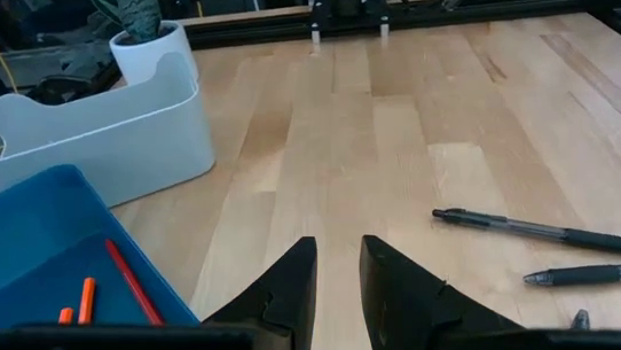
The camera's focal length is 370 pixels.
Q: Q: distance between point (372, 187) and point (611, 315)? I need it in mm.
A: 179 mm
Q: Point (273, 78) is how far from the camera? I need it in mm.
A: 513 mm
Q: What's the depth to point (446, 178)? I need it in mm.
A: 323 mm
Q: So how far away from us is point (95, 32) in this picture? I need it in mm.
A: 2788 mm
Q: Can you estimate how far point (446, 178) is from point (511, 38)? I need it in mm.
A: 321 mm
